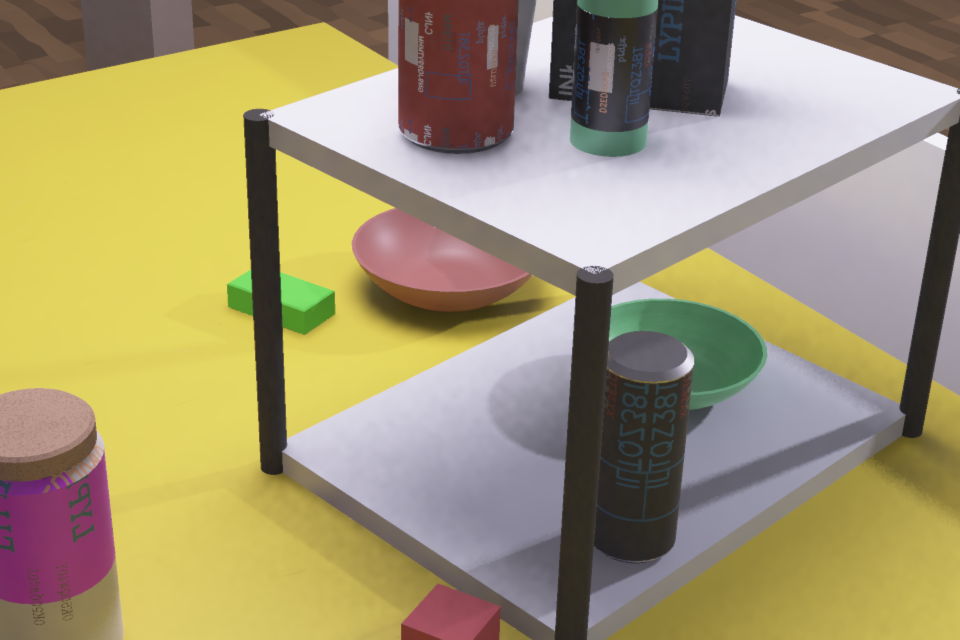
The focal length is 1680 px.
**Question:** Distance, the block at column 297, row 301 to the bowl at column 431, row 265? Measure in inches. Tell me briefly.
**Answer:** Somewhere around 5.4 inches.

**Question:** From the camera, how far is the block at column 297, row 301? Measure in inches. Tell me briefly.
**Answer:** That's 49.3 inches.

**Question:** how far apart the spot at column 334, row 293 and the can at column 642, row 445
Measure in inches. Tell me briefly.
**Answer:** 15.2 inches

**Question:** how far away is the bowl at column 431, row 265 from the camera in this shot
Measure in inches. Tell me briefly.
**Answer:** The camera is 52.9 inches from the bowl at column 431, row 265.

**Question:** What depth does the camera see the can at column 642, row 445 at? Measure in inches. Tell me briefly.
**Answer:** Maybe 37.5 inches.

**Question:** does the camera sit more than 40 inches from the spot at column 516, row 247
Reply YES or NO.
**Answer:** NO

